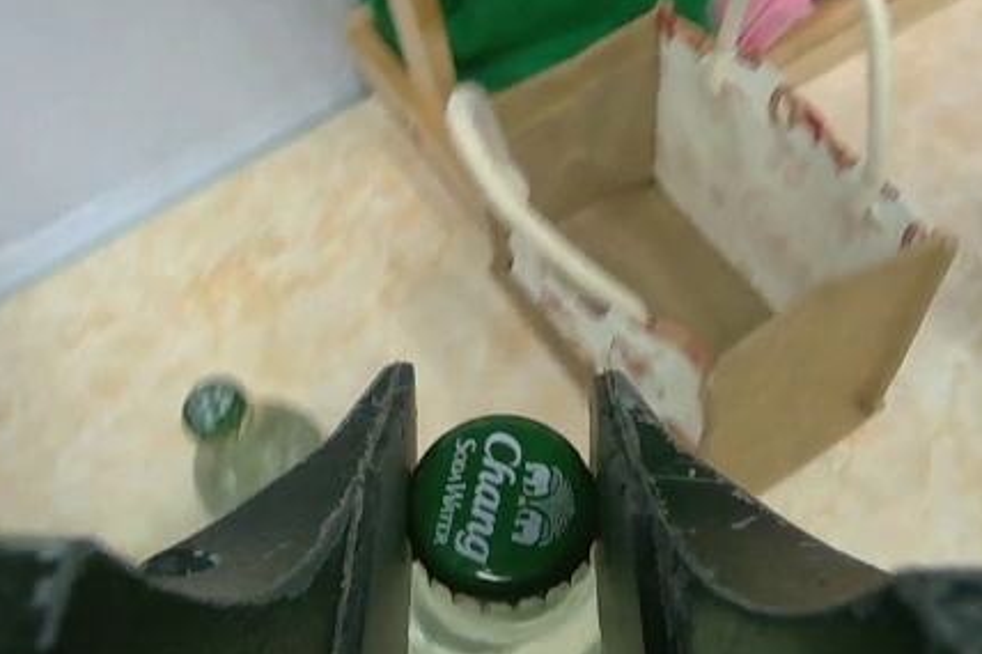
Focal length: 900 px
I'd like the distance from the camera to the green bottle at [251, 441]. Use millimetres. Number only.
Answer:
379
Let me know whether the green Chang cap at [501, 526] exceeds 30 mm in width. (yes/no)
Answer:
No.
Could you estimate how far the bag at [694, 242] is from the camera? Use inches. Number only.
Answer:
22.8
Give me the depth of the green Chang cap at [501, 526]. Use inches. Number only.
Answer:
4.5
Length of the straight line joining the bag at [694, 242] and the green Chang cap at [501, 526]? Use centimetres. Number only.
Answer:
48.3
